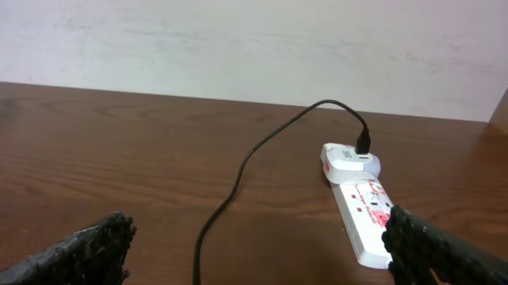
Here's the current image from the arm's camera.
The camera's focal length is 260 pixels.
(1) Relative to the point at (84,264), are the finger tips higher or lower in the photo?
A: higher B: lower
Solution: A
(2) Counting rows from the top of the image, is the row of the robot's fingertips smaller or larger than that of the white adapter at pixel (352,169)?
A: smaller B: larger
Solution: B
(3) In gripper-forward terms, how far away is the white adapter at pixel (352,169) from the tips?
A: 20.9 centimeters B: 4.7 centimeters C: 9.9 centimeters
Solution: A
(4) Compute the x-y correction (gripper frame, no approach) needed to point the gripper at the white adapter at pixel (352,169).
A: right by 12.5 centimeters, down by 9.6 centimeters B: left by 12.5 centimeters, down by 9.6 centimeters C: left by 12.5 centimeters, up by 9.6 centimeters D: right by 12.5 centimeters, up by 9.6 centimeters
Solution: A
